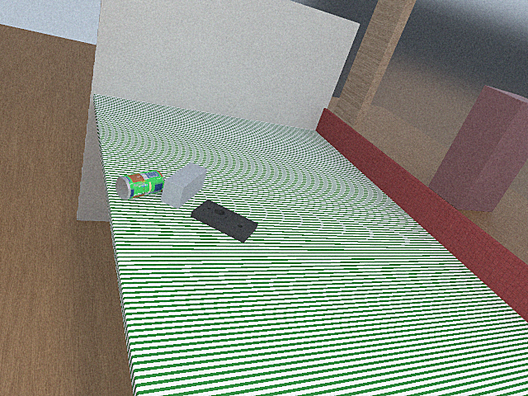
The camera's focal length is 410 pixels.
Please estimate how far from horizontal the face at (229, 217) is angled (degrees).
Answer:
Around 0 deg.
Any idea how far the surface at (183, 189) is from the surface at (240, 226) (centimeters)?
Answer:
Around 18.8 centimetres.
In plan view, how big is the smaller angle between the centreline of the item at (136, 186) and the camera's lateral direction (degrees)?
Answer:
Around 50 deg.
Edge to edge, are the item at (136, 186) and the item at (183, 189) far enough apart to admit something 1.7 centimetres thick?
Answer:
No.
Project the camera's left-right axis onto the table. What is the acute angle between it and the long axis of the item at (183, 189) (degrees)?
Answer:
Around 73 deg.
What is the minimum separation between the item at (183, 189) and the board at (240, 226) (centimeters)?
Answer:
Around 4.3 centimetres.
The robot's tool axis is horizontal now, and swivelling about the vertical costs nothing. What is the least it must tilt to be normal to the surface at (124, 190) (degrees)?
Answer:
Around 1 deg.
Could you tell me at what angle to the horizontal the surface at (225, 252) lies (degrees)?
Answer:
Around 0 deg.
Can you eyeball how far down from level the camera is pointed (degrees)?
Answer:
Around 27 deg.
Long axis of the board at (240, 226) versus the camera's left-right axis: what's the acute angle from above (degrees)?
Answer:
Around 22 deg.
